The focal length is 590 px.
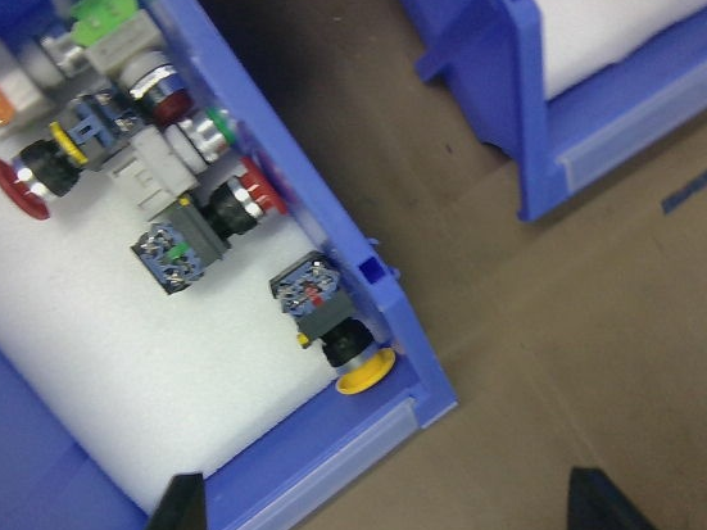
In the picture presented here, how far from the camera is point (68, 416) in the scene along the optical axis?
0.333 metres

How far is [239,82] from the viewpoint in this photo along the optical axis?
229mm

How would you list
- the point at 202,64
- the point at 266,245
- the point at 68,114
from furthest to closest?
the point at 266,245 > the point at 68,114 > the point at 202,64

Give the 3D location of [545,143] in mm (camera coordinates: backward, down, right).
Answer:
(-301, -61, 97)

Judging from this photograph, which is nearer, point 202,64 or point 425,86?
point 202,64

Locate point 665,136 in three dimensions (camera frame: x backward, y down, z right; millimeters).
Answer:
(-399, -85, 208)

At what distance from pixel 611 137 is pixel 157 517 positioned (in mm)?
294

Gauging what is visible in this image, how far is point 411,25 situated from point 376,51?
2.8 centimetres

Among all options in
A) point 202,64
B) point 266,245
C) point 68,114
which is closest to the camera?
point 202,64

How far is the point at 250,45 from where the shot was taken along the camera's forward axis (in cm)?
35.9

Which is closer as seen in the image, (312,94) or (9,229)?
(9,229)

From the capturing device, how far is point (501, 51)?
0.278 m

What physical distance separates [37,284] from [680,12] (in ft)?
1.350

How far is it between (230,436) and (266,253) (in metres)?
0.111

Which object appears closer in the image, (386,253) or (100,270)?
(100,270)

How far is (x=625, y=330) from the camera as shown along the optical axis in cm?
40.7

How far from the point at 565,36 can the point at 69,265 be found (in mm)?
316

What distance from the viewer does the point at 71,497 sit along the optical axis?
0.974 ft

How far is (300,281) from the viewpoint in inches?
12.50

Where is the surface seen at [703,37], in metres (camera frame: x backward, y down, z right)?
(-0.350, -0.133, 0.205)

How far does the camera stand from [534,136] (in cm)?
29.5

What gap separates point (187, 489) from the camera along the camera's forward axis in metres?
0.134

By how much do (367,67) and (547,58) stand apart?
107 millimetres
